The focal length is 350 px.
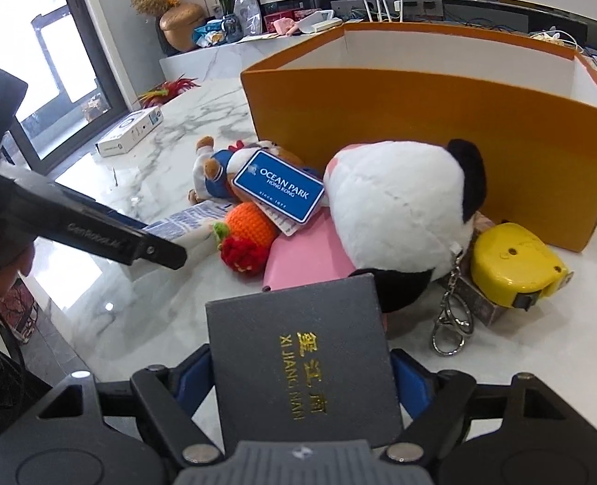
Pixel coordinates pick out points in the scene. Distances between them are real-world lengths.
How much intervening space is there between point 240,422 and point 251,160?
0.187 metres

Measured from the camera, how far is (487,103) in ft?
0.629

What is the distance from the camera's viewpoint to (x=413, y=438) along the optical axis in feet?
0.192

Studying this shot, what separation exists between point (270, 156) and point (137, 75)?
2527mm

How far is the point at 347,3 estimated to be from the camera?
1.442m

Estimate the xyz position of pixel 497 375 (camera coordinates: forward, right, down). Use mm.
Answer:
(157, 109, 71)

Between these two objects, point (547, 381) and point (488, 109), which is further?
point (488, 109)

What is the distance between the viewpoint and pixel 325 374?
110 mm

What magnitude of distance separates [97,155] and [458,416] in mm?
662

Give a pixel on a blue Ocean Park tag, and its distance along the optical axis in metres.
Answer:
[280, 185], 0.238 metres

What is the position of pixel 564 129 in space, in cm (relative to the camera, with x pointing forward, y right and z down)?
(16.8, 17.2, -7.9)

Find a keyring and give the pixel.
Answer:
[447,330]

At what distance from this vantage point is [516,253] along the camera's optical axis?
173 mm

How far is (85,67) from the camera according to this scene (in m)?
1.973

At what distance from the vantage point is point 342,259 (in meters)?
0.206

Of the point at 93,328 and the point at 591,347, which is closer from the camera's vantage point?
the point at 591,347

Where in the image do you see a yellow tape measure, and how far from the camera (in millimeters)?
[519, 264], 166 millimeters

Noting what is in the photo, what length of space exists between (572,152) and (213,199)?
0.933 feet

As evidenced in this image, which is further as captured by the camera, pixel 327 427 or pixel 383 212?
pixel 383 212

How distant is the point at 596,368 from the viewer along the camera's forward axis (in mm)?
138
